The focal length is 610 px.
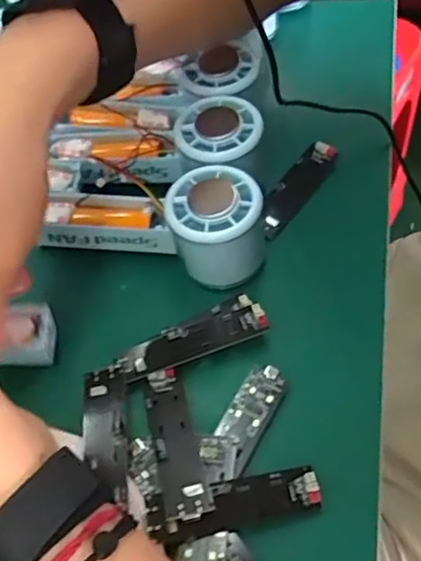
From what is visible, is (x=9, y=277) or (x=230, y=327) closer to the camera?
(x=9, y=277)

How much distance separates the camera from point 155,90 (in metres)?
0.440

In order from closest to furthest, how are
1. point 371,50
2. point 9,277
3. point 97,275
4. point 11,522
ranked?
point 11,522 < point 9,277 < point 97,275 < point 371,50

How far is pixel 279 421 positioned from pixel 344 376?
48mm

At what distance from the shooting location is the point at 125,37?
304 mm

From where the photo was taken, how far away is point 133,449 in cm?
33.2

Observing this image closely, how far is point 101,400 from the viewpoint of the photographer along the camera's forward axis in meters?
0.335

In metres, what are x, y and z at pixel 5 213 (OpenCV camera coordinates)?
(-0.093, -0.030, 0.280)

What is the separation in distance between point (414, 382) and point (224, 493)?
231 mm

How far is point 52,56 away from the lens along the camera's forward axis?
276mm

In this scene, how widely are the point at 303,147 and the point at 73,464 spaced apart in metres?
0.289

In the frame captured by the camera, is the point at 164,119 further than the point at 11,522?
Yes

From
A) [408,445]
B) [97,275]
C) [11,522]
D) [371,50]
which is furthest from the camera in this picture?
[371,50]

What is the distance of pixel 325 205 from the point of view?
0.426 meters

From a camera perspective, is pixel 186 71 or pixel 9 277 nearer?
pixel 9 277

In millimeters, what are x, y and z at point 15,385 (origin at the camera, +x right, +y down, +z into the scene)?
(-112, 61, 357)

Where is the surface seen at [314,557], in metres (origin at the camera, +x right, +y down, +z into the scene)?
(0.054, 0.143, 0.313)

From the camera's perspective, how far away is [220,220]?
0.351 meters

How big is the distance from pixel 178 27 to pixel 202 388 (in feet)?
0.688

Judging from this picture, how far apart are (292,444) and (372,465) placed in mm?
46

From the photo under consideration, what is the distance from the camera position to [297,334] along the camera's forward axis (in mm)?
376

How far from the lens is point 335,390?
361 millimetres

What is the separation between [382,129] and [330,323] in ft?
0.576
